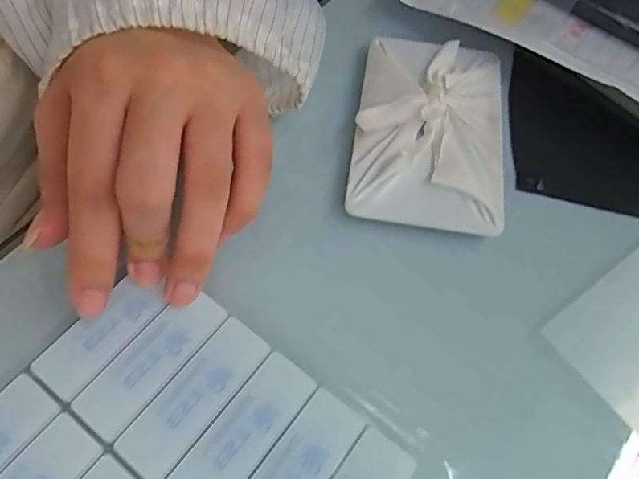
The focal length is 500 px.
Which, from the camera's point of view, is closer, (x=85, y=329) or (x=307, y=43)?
(x=85, y=329)

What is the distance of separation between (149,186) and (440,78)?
159 mm

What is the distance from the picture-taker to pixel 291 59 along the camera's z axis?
0.731ft

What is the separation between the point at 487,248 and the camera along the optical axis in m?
0.216

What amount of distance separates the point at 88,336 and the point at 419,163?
155mm

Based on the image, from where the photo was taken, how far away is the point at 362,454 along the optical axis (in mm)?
173

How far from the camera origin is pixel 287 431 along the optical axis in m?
0.178

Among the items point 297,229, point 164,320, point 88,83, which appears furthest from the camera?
point 297,229

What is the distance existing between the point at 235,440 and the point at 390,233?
0.104 m

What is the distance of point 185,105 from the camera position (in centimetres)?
17.8

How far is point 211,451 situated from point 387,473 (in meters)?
0.061

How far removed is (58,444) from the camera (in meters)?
0.172

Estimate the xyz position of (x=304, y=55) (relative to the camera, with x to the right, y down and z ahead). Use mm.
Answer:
(-7, -83, 227)

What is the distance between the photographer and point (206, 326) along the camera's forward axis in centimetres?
19.4

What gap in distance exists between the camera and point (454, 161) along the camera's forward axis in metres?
0.227

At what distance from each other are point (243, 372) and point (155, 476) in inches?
1.73

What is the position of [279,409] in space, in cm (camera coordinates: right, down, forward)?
(-1.4, 6.1, 18.0)

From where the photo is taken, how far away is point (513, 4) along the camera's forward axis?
0.258m

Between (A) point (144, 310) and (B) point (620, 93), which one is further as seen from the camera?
(B) point (620, 93)

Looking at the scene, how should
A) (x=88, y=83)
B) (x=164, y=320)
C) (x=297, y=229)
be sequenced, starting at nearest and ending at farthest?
1. (x=88, y=83)
2. (x=164, y=320)
3. (x=297, y=229)

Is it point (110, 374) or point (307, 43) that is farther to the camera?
point (307, 43)

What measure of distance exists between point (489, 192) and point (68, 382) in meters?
0.186

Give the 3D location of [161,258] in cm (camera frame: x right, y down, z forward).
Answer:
(-6.1, 0.7, 19.6)
